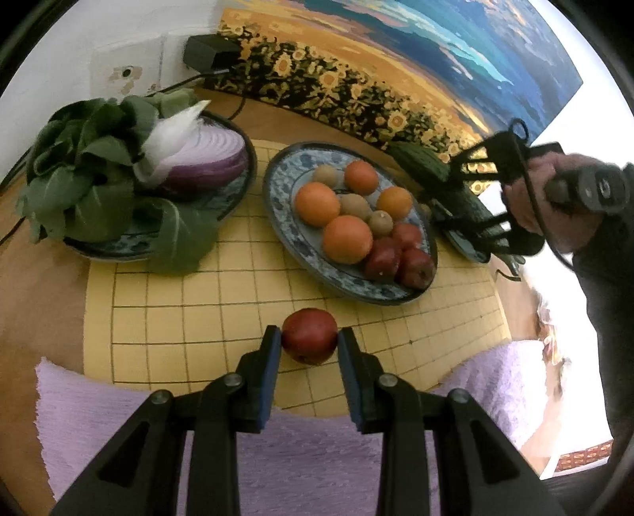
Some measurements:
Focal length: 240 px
So how far away from us is the red onion seen at [198, 167] in this picture? -> approx. 0.116 meters
What distance separates the red apple seen at [310, 334] from the camera? -> approx. 0.117 meters
What's the range from the camera to the yellow grid mat seen at [177, 293]? -> approx. 0.134 meters
Which one's nearer, the spot at [250, 435] or the blue-patterned plate seen at [277, 206]? -> the spot at [250, 435]
